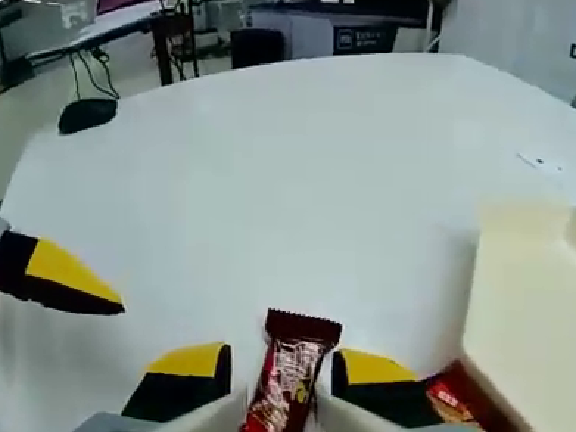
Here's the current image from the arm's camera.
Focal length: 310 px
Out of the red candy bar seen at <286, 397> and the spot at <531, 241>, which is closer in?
the red candy bar seen at <286, 397>

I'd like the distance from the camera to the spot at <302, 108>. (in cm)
38 cm

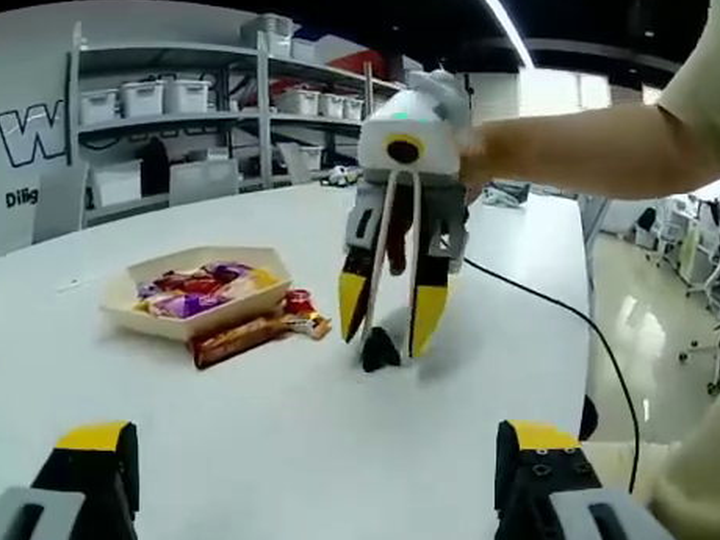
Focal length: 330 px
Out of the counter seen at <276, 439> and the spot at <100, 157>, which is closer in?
the counter seen at <276, 439>

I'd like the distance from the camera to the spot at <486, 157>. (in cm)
29 cm

